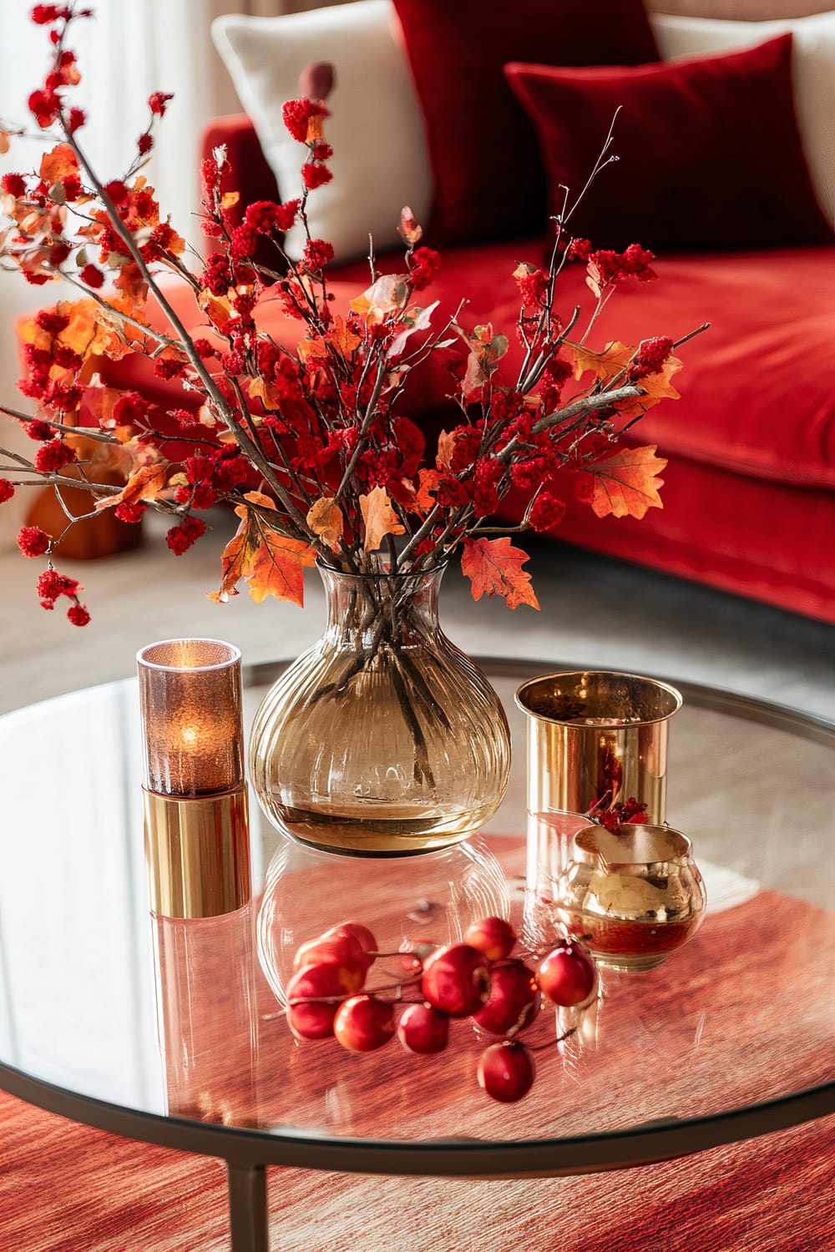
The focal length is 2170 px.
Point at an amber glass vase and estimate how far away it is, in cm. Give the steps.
Pixel: (381, 728)
Edges: (373, 855), (391, 575)
Apparent size = √((391 - 373)² + (855 - 575)²) = 281 px
True size ≈ 18.9 cm
Distance from the camera = focal length × true size / apparent size = 2170 × 18.9 / 281 = 146.0 cm
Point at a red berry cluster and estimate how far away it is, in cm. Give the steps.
Pixel: (437, 997)
Edges: (287, 989), (587, 999)
Apparent size = √((587 - 287)² + (999 - 989)²) = 300 px
True size ≈ 18.0 cm
Distance from the camera = focal length × true size / apparent size = 2170 × 18.0 / 300 = 130.2 cm
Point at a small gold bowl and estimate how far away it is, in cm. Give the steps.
Pixel: (631, 894)
Edges: (572, 843), (686, 941)
Apparent size = √((686 - 572)² + (941 - 843)²) = 150 px
True size ≈ 9.5 cm
Distance from the camera = focal length × true size / apparent size = 2170 × 9.5 / 150 = 137.4 cm
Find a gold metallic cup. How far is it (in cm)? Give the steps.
Pixel: (596, 740)
Edges: (527, 743), (666, 738)
Apparent size = √((666 - 527)² + (743 - 738)²) = 139 px
True size ≈ 10.0 cm
Distance from the camera = focal length × true size / apparent size = 2170 × 10.0 / 139 = 156.1 cm
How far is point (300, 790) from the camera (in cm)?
146.4
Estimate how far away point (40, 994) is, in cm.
134.6
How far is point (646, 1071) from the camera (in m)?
1.27
